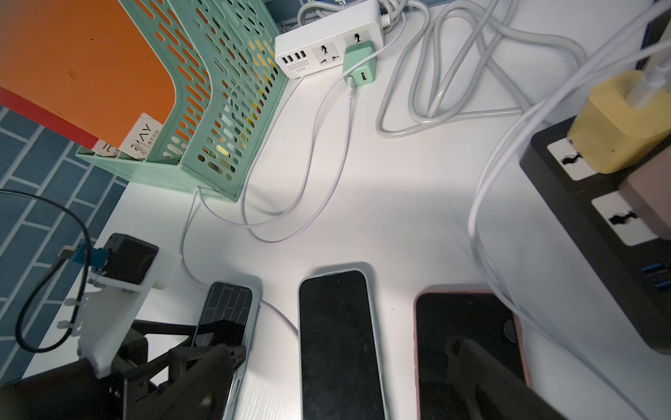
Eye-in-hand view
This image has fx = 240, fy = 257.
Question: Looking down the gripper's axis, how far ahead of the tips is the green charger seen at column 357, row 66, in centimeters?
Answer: 30.8

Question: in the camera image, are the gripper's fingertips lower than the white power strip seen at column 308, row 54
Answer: Yep

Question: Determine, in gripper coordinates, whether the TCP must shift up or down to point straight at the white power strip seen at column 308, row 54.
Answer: up

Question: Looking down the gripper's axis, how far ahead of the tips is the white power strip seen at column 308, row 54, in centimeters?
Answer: 35.3

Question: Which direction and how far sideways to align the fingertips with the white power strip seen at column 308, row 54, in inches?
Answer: left: 1.8

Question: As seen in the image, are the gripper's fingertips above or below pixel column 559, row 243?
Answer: Below

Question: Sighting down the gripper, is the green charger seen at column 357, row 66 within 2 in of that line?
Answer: Nope

